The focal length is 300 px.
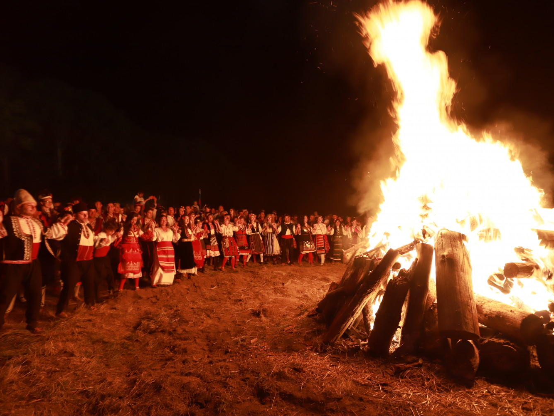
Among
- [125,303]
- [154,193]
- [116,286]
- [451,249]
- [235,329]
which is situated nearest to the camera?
[451,249]

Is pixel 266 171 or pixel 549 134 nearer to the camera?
pixel 549 134

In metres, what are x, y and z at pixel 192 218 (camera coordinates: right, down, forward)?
(-2.66, 0.32, 9.51)

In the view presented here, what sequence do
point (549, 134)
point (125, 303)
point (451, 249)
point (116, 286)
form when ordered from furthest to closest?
1. point (549, 134)
2. point (116, 286)
3. point (125, 303)
4. point (451, 249)

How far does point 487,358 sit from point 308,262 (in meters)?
10.2

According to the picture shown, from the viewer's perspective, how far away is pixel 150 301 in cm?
705

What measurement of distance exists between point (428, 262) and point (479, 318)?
101cm

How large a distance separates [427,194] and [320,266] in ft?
22.9

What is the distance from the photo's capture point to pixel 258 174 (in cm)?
3052

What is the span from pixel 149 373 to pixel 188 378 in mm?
565

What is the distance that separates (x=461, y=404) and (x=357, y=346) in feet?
4.95

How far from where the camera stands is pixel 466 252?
4.75 metres

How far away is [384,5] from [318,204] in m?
20.8

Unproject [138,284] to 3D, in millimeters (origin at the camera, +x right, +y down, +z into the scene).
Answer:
(-3726, 2058, 8125)

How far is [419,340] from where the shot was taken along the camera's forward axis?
4.47m

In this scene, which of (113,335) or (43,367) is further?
(113,335)

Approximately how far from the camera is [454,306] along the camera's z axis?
13.4 ft

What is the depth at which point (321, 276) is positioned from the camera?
10534mm

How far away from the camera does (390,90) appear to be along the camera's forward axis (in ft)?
25.5

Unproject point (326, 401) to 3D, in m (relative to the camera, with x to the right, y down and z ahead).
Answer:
(0.57, 2.20, 3.42)

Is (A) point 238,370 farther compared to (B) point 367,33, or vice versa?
(B) point 367,33

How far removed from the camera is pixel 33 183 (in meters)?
23.1

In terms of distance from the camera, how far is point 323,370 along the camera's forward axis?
13.4 feet
